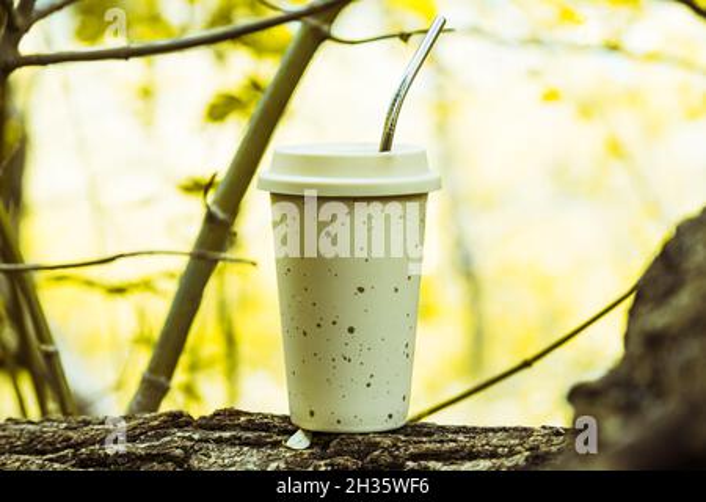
1. Depth of the metal straw near <408, 82> from the viewer? In mm, please. Roughly is fine. Format: JSON
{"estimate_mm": 760}
2. From this vantage point, how far off is the white lid near <349, 170>? In mm, please. Roughly is fine. Format: JSON
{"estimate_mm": 754}
3. From the camera's point of view, is the speckled cup near <350, 289> more than 400 mm away? Format: JSON
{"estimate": true}
4. How far back from the lens is the spot at <289, 200>? In mm, please. Roughly is fine. Format: JSON
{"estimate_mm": 764}
